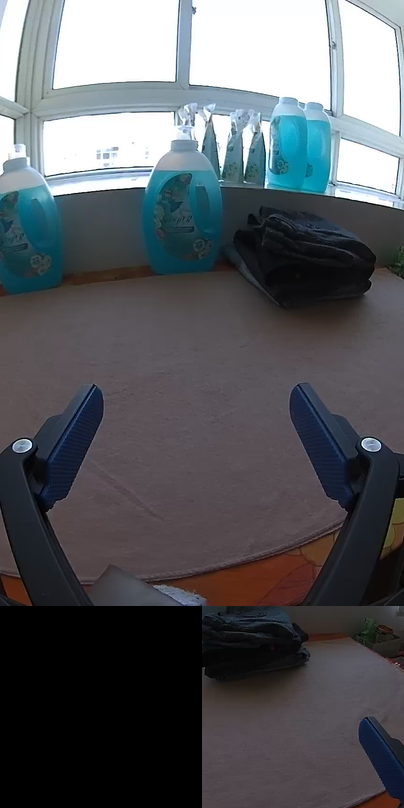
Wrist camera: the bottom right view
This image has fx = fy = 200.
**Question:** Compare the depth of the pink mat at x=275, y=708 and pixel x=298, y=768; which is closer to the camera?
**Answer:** pixel x=298, y=768

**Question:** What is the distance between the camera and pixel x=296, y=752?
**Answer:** approximately 289 mm

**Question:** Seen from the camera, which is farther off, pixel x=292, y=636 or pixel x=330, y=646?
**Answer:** pixel x=330, y=646

